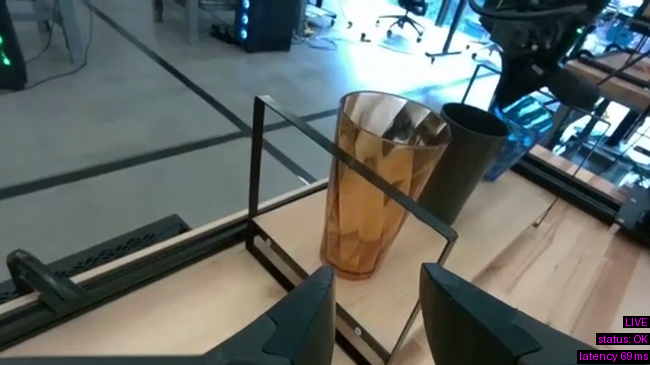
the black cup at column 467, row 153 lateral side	right
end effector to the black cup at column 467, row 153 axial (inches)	11.7
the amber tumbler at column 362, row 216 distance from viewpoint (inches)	12.1
